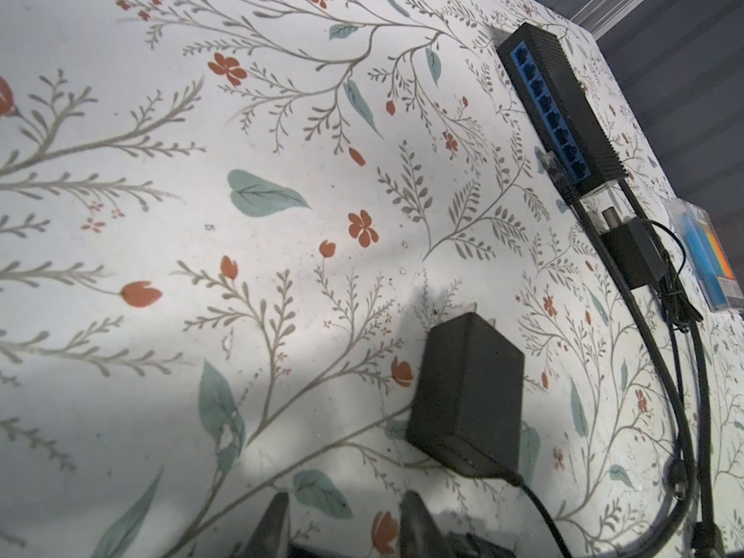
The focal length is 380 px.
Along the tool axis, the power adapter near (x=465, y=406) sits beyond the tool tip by 1.6 inches.
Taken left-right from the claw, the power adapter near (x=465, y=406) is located 1.7 inches to the right.
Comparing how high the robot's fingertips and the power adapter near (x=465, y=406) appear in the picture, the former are lower.
